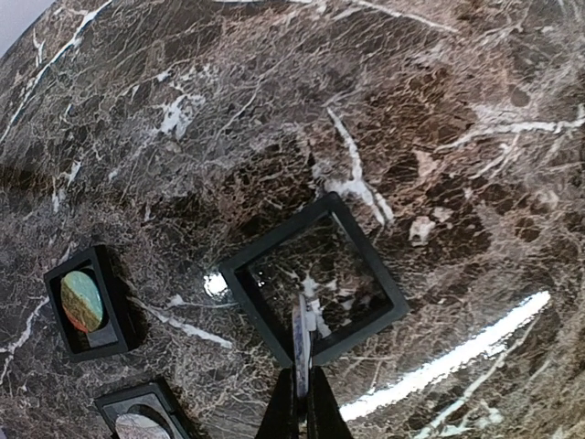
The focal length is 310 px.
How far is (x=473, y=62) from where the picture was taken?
15.6 cm

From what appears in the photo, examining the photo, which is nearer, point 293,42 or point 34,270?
point 293,42

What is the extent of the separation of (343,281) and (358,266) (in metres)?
0.011

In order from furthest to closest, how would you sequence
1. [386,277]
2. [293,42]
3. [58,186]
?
1. [58,186]
2. [293,42]
3. [386,277]

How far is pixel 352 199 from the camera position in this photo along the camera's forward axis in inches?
6.42

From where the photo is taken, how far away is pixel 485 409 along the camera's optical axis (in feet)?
0.467

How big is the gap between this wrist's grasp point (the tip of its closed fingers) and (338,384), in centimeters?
8.1

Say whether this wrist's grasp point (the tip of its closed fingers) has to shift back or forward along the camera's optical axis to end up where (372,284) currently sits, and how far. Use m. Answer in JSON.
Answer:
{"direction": "forward", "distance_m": 0.066}

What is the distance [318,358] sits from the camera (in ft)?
0.466

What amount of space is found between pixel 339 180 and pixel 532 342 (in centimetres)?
15.8

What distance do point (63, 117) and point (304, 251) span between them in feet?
0.705

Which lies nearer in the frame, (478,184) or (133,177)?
(478,184)

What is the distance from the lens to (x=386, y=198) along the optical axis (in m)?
0.160

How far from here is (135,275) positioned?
0.179m

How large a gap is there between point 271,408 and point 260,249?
0.085 m

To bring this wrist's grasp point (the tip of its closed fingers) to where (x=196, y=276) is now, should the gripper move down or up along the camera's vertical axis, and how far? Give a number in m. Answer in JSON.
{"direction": "up", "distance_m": 0.020}

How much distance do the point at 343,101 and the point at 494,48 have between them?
11.6 centimetres

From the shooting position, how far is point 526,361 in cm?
14.1

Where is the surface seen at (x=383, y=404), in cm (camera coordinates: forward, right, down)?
(15.3, 5.5, 10.7)

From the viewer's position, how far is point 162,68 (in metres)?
0.185

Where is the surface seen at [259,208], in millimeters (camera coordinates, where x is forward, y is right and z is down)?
(170, -16, -5)

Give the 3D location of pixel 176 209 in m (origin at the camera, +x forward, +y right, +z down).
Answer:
(0.177, -0.065, -0.005)

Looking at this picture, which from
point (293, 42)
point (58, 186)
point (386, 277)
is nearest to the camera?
point (386, 277)

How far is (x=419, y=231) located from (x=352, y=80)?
3.64 inches

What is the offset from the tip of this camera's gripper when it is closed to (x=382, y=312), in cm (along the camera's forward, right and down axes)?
(5.0, 4.3, -0.8)

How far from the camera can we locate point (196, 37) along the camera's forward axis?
0.183m
